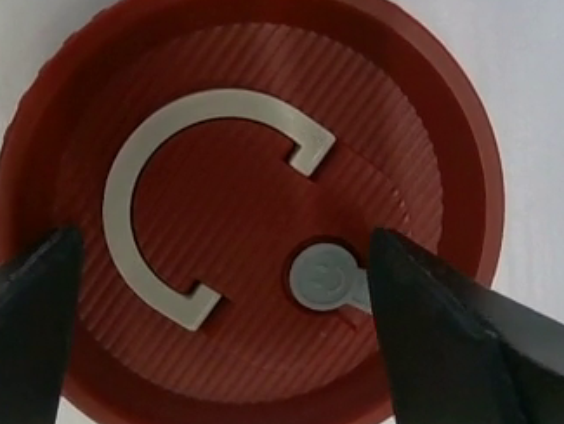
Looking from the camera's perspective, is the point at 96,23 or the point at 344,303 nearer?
the point at 96,23

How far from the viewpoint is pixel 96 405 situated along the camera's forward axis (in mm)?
160

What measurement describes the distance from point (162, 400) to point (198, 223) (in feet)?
0.148

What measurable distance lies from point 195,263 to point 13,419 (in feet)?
0.205

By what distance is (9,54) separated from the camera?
0.480 feet

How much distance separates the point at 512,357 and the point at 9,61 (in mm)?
120

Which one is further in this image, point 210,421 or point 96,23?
point 210,421

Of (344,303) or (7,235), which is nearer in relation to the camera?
(7,235)

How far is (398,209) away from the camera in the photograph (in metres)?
0.164

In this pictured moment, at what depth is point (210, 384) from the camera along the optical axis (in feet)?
0.558

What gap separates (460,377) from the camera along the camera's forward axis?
0.314ft

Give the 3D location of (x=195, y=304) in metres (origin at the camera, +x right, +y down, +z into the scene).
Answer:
(-0.021, 0.022, 0.163)

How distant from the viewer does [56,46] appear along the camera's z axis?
0.485 ft

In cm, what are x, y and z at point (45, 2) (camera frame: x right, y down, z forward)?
(-5.3, -4.7, 14.5)

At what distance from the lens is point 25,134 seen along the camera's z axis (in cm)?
14.3

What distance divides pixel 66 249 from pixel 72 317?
1.5 centimetres

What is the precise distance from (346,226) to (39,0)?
8.7 centimetres

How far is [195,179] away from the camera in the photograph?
15.4 cm

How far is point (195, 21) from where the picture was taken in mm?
144

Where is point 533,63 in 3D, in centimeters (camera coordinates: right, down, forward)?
(6.2, -3.7, 17.0)

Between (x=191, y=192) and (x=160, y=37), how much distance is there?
35mm
